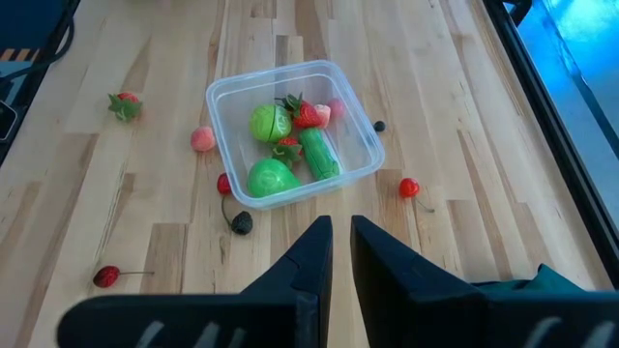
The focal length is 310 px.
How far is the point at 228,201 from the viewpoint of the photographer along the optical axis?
1.225ft

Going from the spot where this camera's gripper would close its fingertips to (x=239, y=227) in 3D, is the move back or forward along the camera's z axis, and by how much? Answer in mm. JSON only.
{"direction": "forward", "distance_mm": 243}

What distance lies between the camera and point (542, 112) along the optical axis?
485 millimetres

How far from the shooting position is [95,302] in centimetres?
3.5

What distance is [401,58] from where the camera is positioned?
513 mm

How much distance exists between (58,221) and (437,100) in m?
0.52

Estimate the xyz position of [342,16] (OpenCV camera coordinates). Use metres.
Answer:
(0.053, -0.277, 0.545)

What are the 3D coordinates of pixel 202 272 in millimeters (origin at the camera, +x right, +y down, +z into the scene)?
(-118, 104, 336)

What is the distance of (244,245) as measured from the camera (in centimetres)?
35.3

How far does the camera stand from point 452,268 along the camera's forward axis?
0.37 meters

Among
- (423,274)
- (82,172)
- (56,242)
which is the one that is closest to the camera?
(423,274)

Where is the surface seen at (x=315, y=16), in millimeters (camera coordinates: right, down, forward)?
(6, -273, 538)

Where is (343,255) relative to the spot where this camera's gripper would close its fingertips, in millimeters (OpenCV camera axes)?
(25, 73, 251)

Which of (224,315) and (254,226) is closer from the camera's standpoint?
(224,315)

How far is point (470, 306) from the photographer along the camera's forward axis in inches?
1.51

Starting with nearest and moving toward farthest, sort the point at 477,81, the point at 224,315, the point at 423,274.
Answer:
the point at 224,315 → the point at 423,274 → the point at 477,81

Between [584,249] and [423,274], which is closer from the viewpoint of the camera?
[423,274]

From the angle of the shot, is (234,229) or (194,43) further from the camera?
(194,43)

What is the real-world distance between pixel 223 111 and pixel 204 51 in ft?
0.45

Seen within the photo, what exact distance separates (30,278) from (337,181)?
0.33m

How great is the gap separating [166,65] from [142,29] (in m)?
0.09

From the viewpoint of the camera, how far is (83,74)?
0.43 m

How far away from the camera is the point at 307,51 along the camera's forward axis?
497 mm

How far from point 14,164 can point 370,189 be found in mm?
430

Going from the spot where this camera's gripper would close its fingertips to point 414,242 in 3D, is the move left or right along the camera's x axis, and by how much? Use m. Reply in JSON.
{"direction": "right", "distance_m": 0.112}

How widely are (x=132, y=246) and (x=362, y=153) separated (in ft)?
0.93

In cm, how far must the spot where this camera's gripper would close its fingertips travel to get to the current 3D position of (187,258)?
28.3
